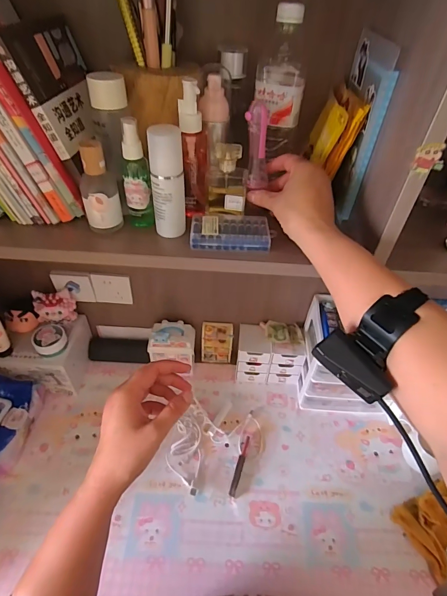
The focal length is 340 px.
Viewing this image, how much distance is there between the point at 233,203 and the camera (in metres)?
0.461

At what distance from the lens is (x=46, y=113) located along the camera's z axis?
0.389 m

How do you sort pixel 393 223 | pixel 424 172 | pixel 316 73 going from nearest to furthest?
pixel 424 172
pixel 393 223
pixel 316 73

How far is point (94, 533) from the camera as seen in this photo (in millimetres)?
330

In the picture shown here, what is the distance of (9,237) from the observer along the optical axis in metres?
0.470

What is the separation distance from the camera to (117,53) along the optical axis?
1.571 ft

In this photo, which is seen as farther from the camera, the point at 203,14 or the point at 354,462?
the point at 354,462

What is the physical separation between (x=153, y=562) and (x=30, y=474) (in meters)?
0.310

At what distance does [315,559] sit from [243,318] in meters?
0.500

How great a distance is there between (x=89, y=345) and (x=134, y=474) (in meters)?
0.615

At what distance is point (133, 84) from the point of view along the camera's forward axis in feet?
1.329

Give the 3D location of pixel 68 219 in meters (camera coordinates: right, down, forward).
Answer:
(-0.204, -0.103, 0.452)

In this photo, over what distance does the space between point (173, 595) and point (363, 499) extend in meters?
0.403

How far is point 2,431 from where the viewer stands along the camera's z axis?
2.222ft

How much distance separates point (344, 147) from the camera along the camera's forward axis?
17.23 inches

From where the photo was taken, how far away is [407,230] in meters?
0.526

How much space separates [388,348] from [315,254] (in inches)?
4.81

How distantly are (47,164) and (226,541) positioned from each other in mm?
695

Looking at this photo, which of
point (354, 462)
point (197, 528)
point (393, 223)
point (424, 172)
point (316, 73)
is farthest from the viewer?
point (354, 462)

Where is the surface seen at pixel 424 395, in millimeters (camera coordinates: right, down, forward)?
(163, 79, 279)

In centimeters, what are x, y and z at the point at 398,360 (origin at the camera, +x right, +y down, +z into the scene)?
(15.2, 5.4, 29.9)

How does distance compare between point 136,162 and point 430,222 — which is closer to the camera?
point 136,162
